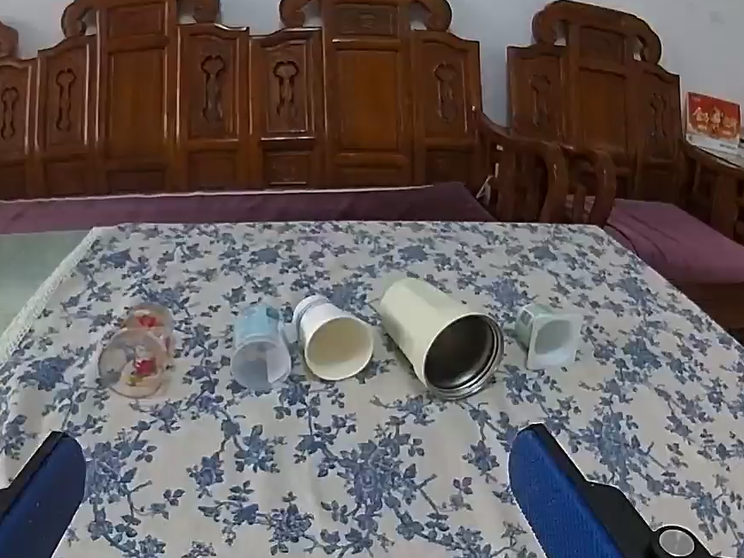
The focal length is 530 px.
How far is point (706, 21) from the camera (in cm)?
136.9
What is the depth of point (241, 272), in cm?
75.9
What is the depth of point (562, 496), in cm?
8.7
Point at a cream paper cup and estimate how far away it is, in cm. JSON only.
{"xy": [334, 341], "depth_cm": 52.4}
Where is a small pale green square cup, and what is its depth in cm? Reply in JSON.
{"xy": [545, 334], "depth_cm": 52.6}
